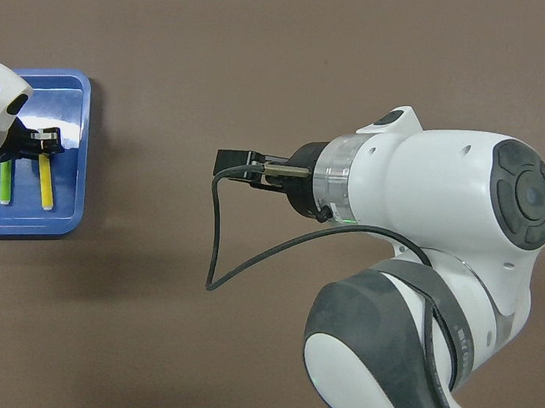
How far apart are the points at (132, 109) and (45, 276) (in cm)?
30.3
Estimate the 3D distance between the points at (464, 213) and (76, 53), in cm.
78.8
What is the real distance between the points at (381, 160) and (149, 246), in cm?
58.3
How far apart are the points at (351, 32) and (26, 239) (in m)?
0.637
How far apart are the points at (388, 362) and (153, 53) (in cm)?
74.1
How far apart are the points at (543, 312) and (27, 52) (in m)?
0.962
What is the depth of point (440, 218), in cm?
34.7
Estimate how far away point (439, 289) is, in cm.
35.0
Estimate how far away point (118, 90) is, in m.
0.892
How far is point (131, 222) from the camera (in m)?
0.861
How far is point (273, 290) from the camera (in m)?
0.851
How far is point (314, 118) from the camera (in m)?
0.893
